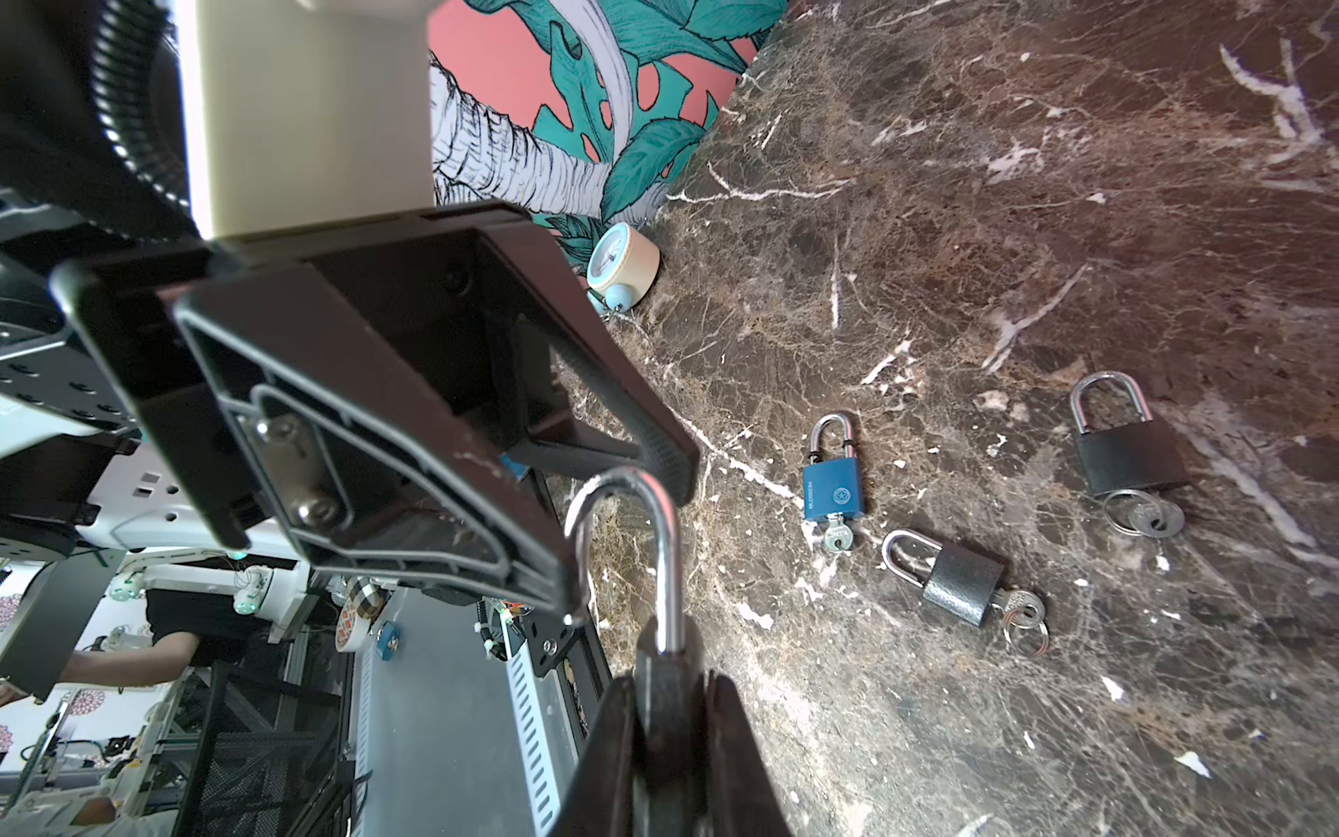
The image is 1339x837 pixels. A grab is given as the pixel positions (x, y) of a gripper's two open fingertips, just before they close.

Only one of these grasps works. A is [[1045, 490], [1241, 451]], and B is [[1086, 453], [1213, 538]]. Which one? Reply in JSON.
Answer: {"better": "A", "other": "finger_hits_object"}

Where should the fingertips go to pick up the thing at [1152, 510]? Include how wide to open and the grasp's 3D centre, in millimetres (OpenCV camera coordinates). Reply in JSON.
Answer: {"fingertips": [[1054, 469], [1207, 435]], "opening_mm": 54, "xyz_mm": [216, 8, 219]}

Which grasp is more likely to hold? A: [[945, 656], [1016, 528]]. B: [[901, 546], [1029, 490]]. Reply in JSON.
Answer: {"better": "A", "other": "slips"}

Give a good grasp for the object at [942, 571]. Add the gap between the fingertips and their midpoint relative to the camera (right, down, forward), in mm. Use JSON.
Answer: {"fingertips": [[933, 628], [977, 532]], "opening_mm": 53, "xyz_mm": [154, 72, 248]}

